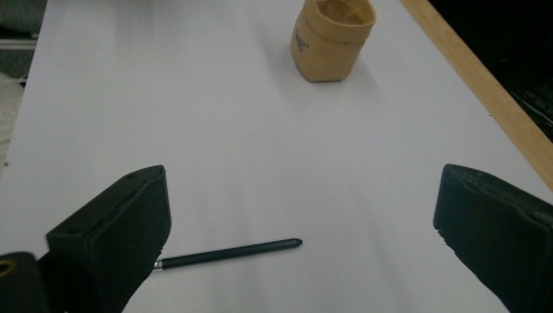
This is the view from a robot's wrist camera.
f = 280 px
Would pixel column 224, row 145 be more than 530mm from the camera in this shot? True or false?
false
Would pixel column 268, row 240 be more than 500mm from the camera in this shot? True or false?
false
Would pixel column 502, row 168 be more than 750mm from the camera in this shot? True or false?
false
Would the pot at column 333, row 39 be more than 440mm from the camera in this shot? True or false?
false
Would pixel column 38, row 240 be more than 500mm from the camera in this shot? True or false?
false
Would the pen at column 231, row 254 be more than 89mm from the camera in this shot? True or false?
true
